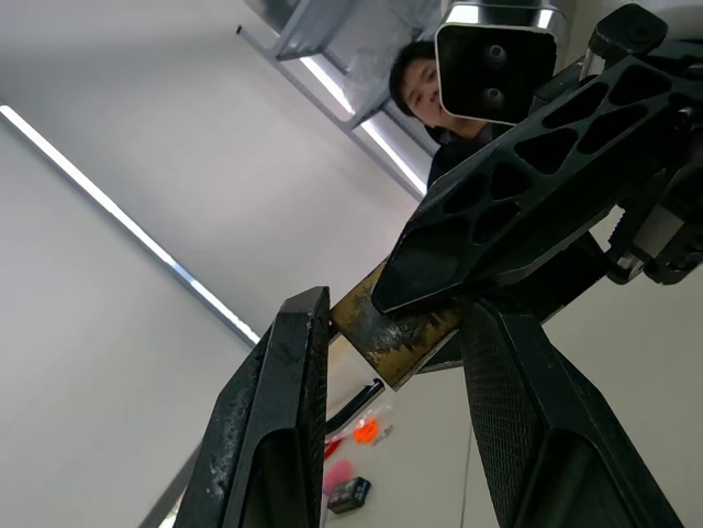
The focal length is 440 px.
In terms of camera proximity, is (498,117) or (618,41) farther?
(498,117)

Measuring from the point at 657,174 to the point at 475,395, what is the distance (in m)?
0.062

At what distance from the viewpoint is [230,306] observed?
0.971 metres

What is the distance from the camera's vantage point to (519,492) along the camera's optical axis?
0.067 metres

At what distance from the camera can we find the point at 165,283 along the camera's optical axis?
910 millimetres

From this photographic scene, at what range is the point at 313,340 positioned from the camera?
0.079 meters

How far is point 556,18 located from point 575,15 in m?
0.018

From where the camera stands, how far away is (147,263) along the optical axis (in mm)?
908

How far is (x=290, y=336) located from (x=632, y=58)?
0.313ft

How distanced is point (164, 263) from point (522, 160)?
951mm

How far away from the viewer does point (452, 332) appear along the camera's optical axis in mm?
99

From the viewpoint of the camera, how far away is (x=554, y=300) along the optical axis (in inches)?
4.93

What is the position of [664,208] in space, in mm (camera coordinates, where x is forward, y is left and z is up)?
(98, -72, 13)

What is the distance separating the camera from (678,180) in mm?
92

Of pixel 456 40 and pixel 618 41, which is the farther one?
pixel 456 40

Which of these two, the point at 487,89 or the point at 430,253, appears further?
the point at 487,89

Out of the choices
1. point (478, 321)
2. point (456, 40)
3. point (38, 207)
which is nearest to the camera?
point (478, 321)

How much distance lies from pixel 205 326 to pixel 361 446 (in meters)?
0.532

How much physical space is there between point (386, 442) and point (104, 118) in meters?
0.968

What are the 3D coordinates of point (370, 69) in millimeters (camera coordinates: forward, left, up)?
(1346, -55, 608)

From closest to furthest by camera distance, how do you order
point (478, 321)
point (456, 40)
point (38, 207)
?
1. point (478, 321)
2. point (456, 40)
3. point (38, 207)

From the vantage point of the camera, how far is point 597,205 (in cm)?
8.7

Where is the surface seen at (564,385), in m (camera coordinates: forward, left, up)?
(0.064, -0.032, -0.018)
